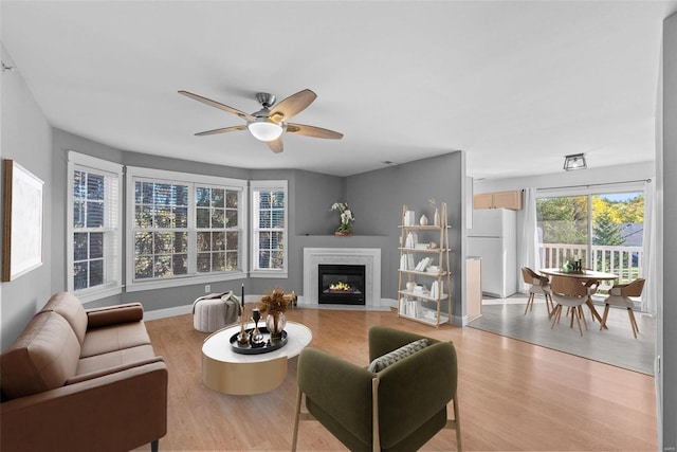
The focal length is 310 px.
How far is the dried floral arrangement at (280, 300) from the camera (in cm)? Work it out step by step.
Edge pixels: (258, 306), (296, 297)
Physical span: about 36.2 cm
Apparent span = sqrt((296 - 258)^2 + (306 - 297)^2) = 39 px
Depth = focal length * physical span / apparent span = 310 * 36.2 / 39 = 287.7 cm
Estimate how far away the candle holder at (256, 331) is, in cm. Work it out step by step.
Edge pixels: (253, 308), (257, 347)
Physical span: about 35.5 cm
Apparent span = sqrt((257 - 253)^2 + (347 - 308)^2) = 39 px
Depth = focal length * physical span / apparent span = 310 * 35.5 / 39 = 282.2 cm
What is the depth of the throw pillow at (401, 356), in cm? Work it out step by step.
Edge pixels: (368, 370), (427, 339)
Physical span: about 38.0 cm
Apparent span = sqrt((427 - 368)^2 + (370 - 339)^2) = 67 px
Depth = focal length * physical span / apparent span = 310 * 38.0 / 67 = 175.8 cm
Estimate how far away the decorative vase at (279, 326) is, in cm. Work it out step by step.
Edge pixels: (279, 313), (279, 337)
Physical span: about 22.3 cm
Apparent span = 337 - 313 = 24 px
Depth = focal length * physical span / apparent span = 310 * 22.3 / 24 = 288.0 cm
